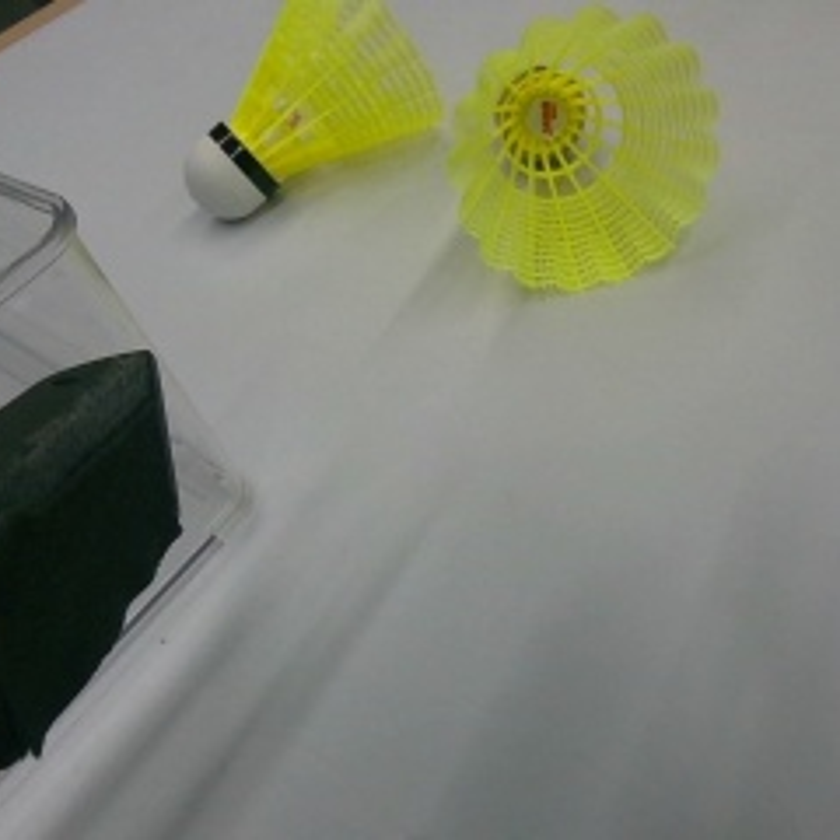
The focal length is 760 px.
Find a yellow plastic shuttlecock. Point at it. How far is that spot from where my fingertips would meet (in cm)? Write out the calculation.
Where the fingertips would meet: pixel (537, 433), depth ≈ 11.2 cm
Yellow plastic shuttlecock: pixel (586, 120), depth ≈ 21.2 cm
Forward = object depth − fingertip depth = 21.2 − 11.2 = 10.0 cm
Right of the fingertips ≈ 2.3 cm
Down from the fingertips ≈ -8.6 cm
Total distance = √(forward² + right² + down²) = √(10.0² + 2.3² + (-8.6)²) = 13.4 cm
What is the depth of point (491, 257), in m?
0.192
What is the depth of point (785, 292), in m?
0.186
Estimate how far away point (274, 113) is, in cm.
23.4
